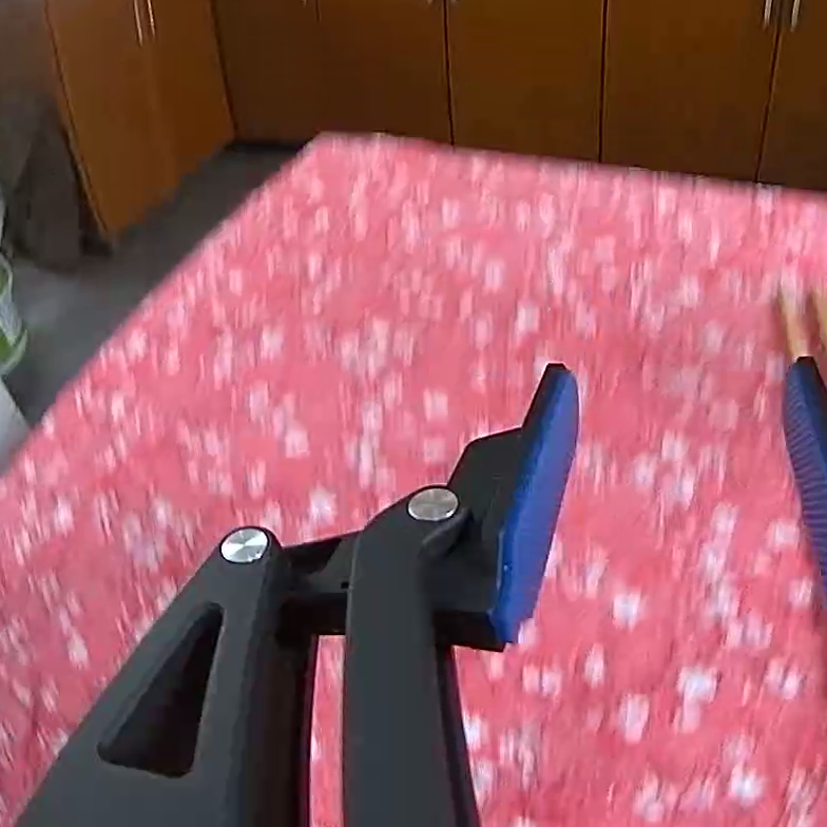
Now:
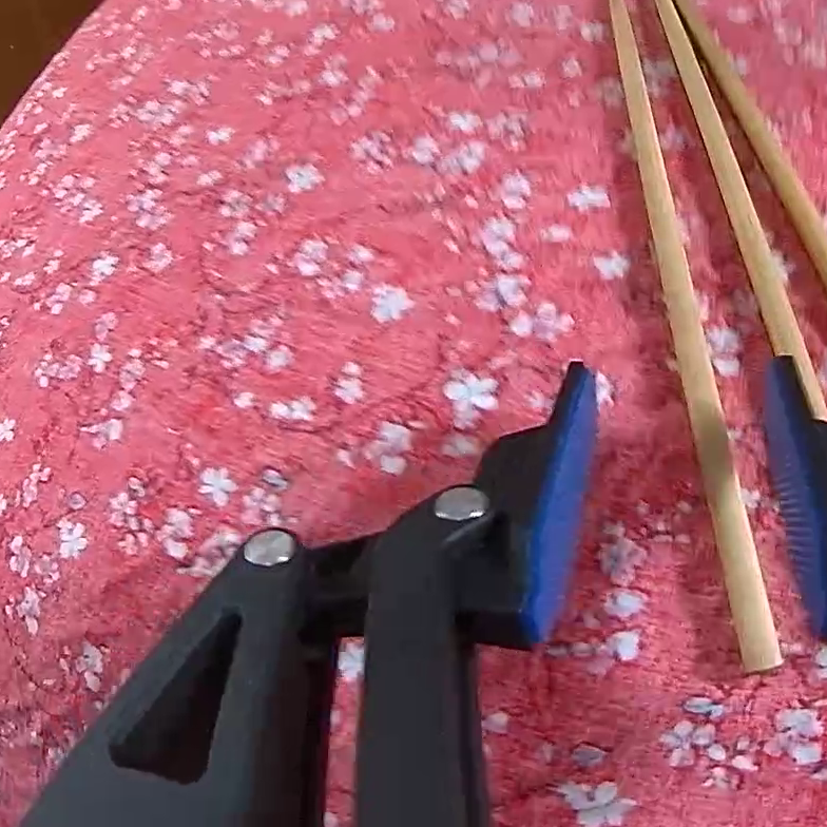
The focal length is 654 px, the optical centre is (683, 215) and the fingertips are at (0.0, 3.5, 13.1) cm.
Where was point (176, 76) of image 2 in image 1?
[374, 319]
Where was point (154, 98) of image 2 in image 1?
[351, 337]
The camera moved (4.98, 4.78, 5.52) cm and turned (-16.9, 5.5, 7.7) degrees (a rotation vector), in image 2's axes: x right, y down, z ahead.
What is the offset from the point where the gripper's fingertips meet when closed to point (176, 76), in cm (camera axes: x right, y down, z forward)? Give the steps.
In image 1: (374, 319)
Lens distortion: too large to triangulate
Estimated depth ~ 21.5 cm
Right of the camera ~ -21.9 cm
Down from the camera ~ -6.0 cm
From the fingertips = (right, down, depth) - fingertips = (-21.9, -6.0, 21.5) - (0.0, 3.5, 13.1) = (-21.9, -9.5, 8.4) cm
Would closing now pinch that exact spot? no
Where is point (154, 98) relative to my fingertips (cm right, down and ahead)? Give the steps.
In image 1: (351, 337)
Lens distortion: too large to triangulate
Estimated depth ~ 20.5 cm
Right of the camera ~ -22.3 cm
Down from the camera ~ -4.9 cm
From the fingertips = (right, down, depth) - fingertips = (-22.3, -4.9, 20.5) - (0.0, 3.5, 13.1) = (-22.3, -8.4, 7.4) cm
Would closing now pinch that exact spot? no
